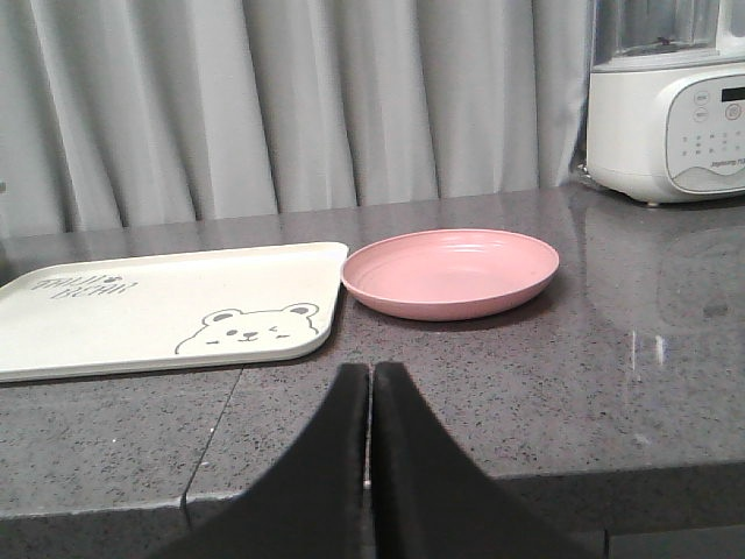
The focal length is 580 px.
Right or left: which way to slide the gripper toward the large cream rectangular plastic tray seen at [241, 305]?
left
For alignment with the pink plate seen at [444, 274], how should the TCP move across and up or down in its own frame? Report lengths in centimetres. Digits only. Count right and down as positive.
7.4, 14.3
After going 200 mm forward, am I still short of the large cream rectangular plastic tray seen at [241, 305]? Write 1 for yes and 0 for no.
1
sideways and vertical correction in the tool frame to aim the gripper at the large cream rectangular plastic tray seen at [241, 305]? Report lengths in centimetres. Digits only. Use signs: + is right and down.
-11.9, 16.3
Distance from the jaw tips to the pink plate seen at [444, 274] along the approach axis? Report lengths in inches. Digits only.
16.4
